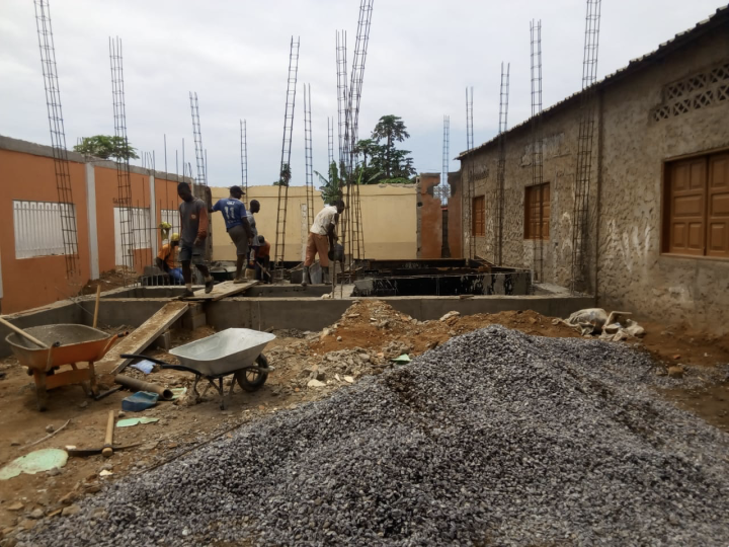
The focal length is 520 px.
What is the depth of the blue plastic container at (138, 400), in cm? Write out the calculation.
Edge pixels: (121, 401), (157, 401)
Real size ≈ 33.2 cm
Size in the image = 157 − 121 = 36 px
Depth = focal length × real size / size in the image = 520 × 33.2 / 36 = 479.6 cm
